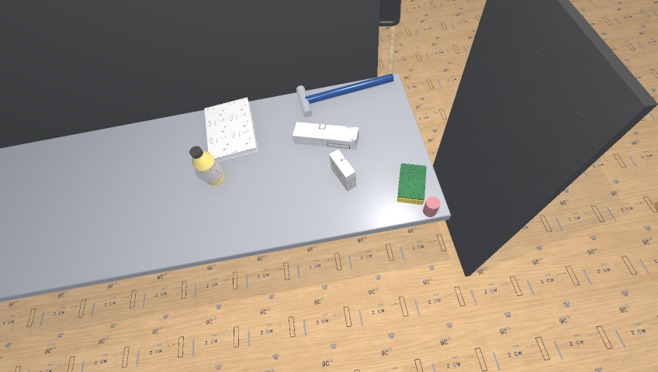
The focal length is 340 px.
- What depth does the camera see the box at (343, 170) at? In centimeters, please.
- 83.6 centimeters
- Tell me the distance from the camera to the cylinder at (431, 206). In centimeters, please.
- 79.5 centimeters
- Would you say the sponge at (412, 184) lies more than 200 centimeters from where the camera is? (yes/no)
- No
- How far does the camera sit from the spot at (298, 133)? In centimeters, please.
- 95.2 centimeters
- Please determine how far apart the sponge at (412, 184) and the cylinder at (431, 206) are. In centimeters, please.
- 8.2 centimeters
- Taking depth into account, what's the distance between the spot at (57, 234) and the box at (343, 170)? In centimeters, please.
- 79.9 centimeters
